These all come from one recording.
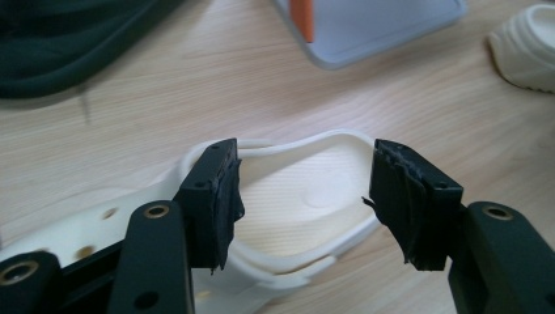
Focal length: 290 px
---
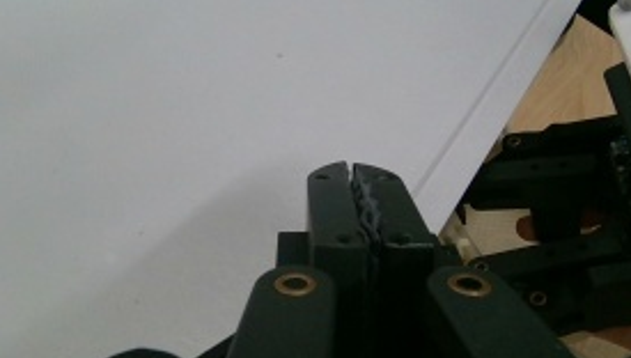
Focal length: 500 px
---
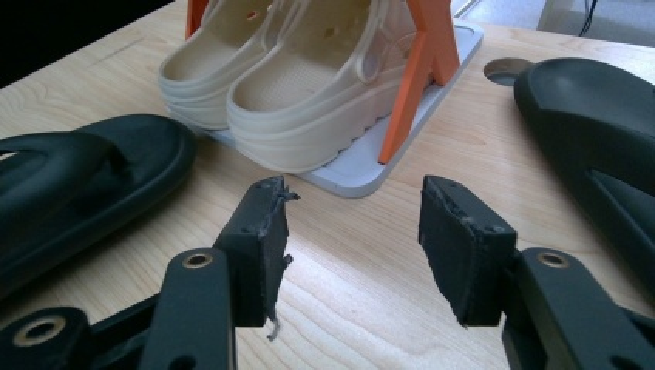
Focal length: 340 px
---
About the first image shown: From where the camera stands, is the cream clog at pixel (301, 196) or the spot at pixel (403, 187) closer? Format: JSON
{"estimate": "spot at pixel (403, 187)"}
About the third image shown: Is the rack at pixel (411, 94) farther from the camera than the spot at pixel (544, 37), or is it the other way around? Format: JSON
{"estimate": "spot at pixel (544, 37)"}
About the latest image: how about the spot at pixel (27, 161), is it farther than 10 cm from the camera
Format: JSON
{"estimate": true}
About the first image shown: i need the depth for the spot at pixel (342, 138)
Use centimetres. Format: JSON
{"estimate_cm": 25.1}
